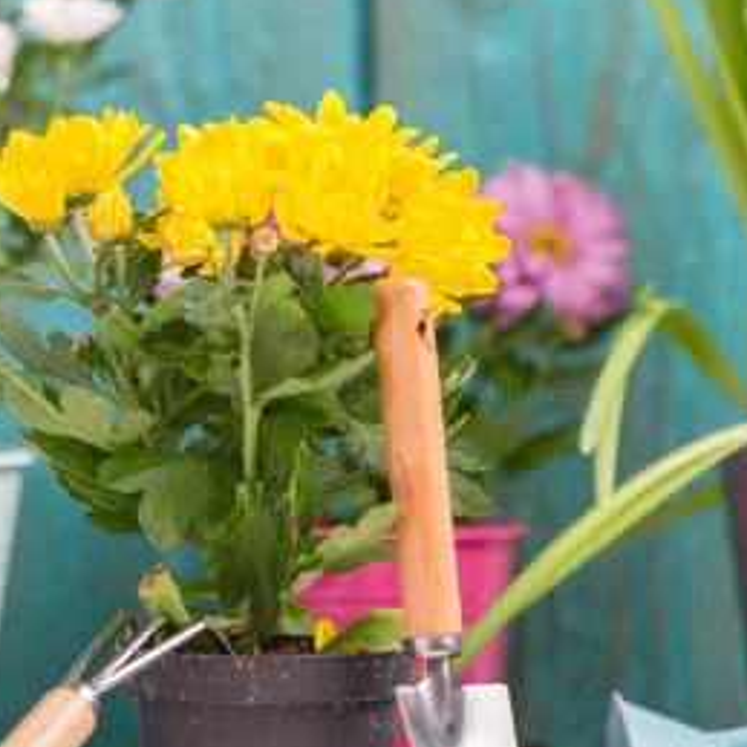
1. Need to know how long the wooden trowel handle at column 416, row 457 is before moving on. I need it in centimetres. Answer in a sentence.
Judging from the image, the wooden trowel handle at column 416, row 457 is about 13 centimeters long.
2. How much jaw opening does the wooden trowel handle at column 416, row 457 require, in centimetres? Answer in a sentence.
Side to side, the width of the wooden trowel handle at column 416, row 457 is about 2 centimeters.
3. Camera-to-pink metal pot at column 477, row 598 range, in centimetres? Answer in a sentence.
The z-distance from the camera to the pink metal pot at column 477, row 598 is 177 centimeters.
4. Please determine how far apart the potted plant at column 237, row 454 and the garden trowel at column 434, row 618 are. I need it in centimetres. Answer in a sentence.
A string stretched from the potted plant at column 237, row 454 to the garden trowel at column 434, row 618 would measure 11 centimeters.
